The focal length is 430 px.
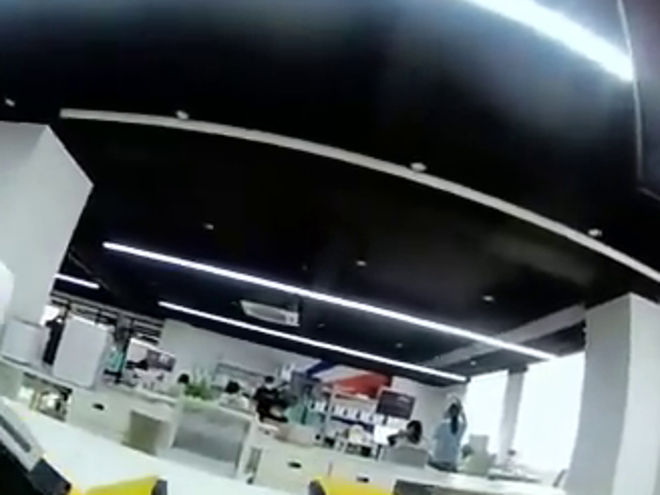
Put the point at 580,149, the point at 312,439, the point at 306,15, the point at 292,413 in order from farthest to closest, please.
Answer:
the point at 292,413 > the point at 312,439 > the point at 580,149 > the point at 306,15

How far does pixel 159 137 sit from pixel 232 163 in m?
0.604

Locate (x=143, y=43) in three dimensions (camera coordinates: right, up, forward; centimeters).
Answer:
(-105.6, 129.7, 221.7)

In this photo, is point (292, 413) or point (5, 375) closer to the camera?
point (5, 375)

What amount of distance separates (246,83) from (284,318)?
296.6 centimetres

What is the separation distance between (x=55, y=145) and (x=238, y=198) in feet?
5.400

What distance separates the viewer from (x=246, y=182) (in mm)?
3414

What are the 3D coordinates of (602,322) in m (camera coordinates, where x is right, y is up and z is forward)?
(2.889, -0.650, 3.716)

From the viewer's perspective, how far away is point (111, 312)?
15.196ft

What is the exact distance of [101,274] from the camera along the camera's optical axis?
444.9cm

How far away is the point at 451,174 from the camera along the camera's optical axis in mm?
2976

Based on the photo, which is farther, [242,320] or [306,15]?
[242,320]

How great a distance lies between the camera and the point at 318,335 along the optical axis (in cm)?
500.8

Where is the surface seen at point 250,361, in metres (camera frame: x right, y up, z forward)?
(-0.902, -1.317, 4.740)

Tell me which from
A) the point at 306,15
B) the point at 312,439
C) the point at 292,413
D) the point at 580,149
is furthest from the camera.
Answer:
the point at 292,413

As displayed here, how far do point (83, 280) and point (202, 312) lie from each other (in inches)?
60.39

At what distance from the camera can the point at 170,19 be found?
2.062m

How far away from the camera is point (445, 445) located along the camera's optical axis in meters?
3.834

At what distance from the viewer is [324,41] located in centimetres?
215.7

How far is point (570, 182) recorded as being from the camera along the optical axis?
271.7 centimetres

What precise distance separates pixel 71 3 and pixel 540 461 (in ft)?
21.582

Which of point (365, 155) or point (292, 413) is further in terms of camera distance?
point (292, 413)

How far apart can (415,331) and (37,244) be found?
424.5cm
